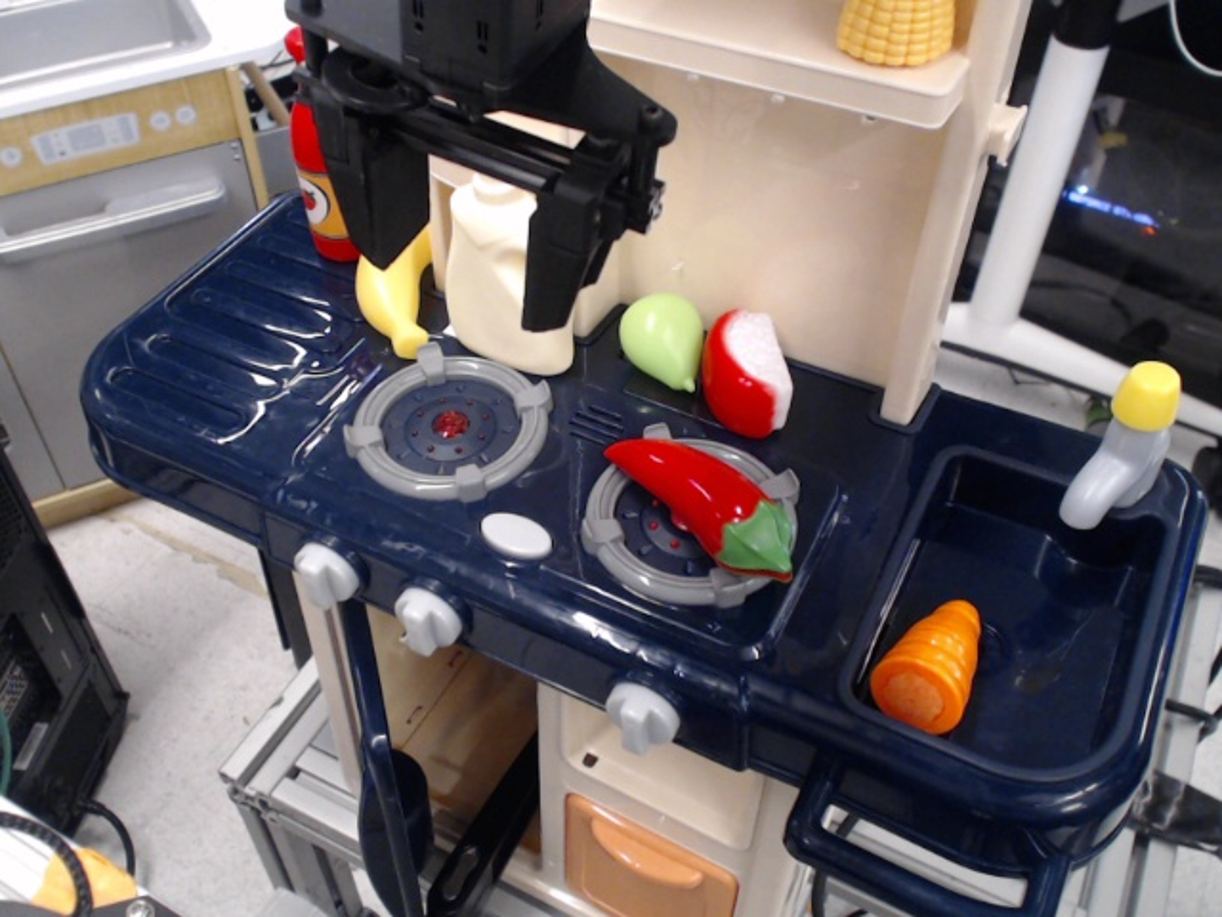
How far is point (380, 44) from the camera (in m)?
0.276
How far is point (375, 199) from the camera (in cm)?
31.3
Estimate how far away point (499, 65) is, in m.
0.258
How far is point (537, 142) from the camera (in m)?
0.287
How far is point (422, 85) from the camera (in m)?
0.270
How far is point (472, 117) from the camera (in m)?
0.291
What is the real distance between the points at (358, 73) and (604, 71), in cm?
6.2
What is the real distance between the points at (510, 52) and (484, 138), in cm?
3.3
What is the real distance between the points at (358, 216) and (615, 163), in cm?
8.0
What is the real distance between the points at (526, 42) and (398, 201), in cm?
7.8
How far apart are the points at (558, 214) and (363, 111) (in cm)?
5.7
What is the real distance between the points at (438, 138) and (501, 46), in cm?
4.3
